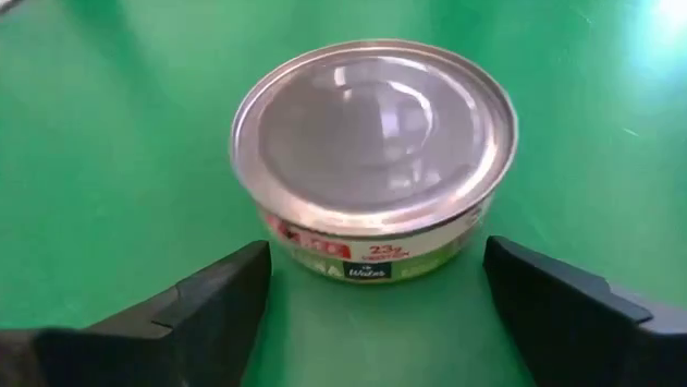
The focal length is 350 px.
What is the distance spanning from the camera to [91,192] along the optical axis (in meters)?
0.135

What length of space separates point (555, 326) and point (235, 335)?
0.071 metres

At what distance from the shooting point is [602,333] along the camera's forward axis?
0.063 meters

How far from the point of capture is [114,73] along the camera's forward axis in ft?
0.598

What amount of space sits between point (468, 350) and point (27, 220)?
0.155 m

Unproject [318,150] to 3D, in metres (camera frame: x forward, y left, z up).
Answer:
(0.101, 0.007, 0.012)

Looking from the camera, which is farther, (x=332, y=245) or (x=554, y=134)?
(x=554, y=134)

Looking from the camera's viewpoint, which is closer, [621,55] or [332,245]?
[332,245]

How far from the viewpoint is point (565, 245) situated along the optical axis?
105mm

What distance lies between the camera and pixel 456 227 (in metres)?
0.093

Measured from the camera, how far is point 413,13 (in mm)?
194

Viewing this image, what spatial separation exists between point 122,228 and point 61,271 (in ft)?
0.070

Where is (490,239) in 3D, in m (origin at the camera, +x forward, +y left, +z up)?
(0.105, -0.044, -0.014)

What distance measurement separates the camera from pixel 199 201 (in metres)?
0.128

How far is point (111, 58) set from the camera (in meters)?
0.192

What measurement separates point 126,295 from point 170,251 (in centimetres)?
1.8

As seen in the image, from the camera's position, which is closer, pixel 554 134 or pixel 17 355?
pixel 17 355

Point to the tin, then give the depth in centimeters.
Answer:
(373, 149), 10.0 centimeters
